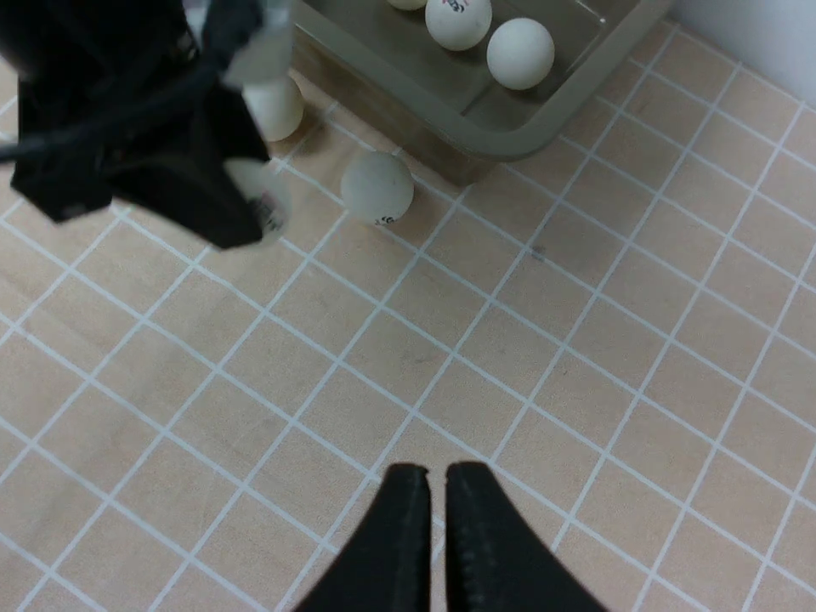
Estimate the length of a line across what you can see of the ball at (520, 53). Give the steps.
Physical span ≈ 3.9 cm
Endpoints: (487, 53), (553, 53)
Span in pixels = 553 − 487 = 66 px
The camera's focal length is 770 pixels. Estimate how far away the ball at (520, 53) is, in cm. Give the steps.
Distance from the camera = focal length × physical span ÷ span in pixels = 770 × 3.9 ÷ 66 = 45.5 cm
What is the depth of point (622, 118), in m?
0.48
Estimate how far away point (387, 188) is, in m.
0.41
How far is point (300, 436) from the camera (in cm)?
38.9
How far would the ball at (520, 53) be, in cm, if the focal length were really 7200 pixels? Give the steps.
Distance from the camera = focal length × physical span ÷ span in pixels = 7200 × 3.9 ÷ 66 = 425.5 cm
